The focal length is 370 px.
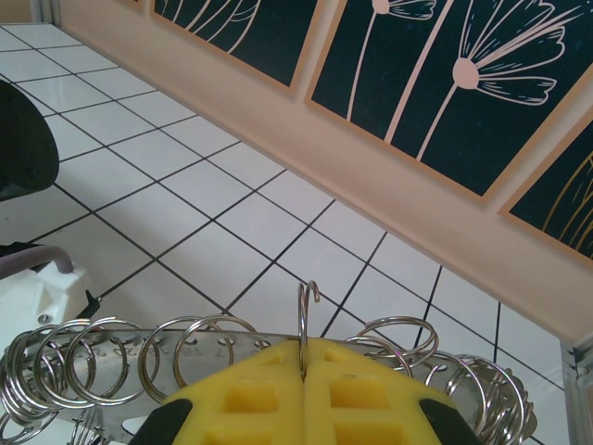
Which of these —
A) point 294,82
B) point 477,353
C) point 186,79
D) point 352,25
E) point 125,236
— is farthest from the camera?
point 186,79

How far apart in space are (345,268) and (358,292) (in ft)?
0.13

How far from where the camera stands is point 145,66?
729 millimetres

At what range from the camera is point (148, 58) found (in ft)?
2.38

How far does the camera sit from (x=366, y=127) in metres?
0.58

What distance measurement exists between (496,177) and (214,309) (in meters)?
0.43

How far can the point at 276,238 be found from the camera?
1.634ft

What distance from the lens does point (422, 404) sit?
61 millimetres

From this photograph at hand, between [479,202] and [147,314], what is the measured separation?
1.570 feet

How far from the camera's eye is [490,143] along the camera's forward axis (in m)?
0.51

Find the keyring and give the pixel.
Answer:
(102, 358)

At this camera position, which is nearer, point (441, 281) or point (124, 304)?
point (124, 304)

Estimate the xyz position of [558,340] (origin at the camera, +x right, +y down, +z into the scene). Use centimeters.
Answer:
(38.7, 16.9, 53.5)

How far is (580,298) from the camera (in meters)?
0.54

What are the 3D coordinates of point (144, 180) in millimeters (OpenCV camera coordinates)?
(-208, -63, 498)

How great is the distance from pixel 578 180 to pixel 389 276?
0.28m

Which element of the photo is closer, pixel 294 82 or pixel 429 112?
pixel 429 112

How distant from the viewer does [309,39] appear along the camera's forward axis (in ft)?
1.84
